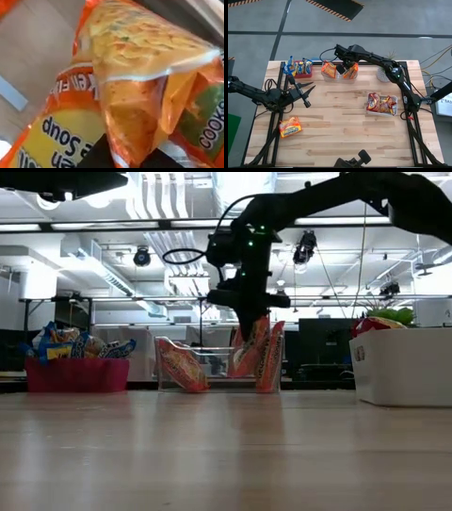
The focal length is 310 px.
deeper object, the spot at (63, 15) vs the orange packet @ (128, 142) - the spot at (63, 15)
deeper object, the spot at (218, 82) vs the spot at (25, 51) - the spot at (25, 51)
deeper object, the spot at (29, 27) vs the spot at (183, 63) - the spot at (29, 27)
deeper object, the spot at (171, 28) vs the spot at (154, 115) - the spot at (171, 28)
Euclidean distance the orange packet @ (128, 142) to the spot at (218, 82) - 4 cm
